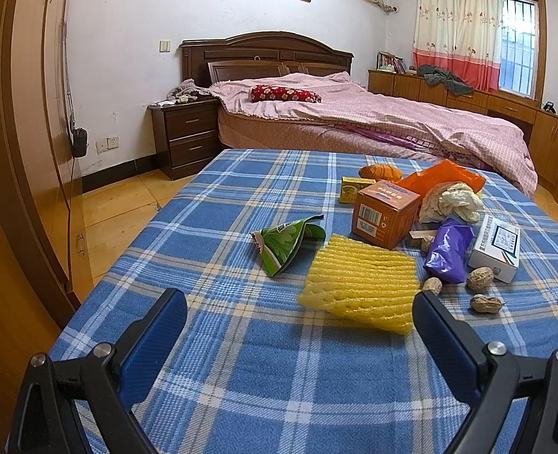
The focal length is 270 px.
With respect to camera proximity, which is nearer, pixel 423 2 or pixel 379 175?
pixel 379 175

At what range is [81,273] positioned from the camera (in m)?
0.65

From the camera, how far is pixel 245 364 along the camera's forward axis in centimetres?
14.4

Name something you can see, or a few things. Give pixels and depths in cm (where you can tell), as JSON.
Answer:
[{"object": "green wrapper", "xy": [288, 240], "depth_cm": 21.0}, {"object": "blue plaid tablecloth", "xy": [260, 398], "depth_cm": 12.5}, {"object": "yellow foam fruit net", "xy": [359, 288]}]

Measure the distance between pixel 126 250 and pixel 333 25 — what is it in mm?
3275

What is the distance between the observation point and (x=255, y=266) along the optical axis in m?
0.22

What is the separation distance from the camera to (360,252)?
0.657 feet

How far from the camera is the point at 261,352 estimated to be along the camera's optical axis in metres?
0.15

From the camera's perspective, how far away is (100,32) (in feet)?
3.95

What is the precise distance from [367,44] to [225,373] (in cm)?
391.9

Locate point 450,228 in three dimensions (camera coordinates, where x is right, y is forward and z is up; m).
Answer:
(0.151, 0.207, -0.003)

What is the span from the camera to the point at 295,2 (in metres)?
2.02

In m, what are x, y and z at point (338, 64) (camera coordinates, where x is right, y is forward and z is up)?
(0.654, 2.670, 1.856)

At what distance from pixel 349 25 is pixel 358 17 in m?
0.24

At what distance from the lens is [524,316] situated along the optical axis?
14.2 centimetres

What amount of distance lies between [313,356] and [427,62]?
152.77 inches

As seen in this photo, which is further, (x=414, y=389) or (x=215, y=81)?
(x=215, y=81)

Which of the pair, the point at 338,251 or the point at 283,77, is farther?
the point at 283,77
